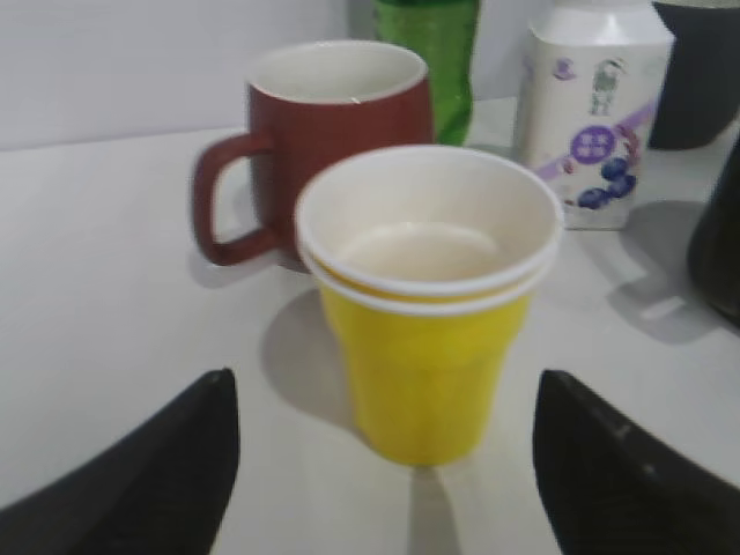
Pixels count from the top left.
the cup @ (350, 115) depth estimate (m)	0.22
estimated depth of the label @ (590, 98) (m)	0.25
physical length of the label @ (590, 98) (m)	0.09
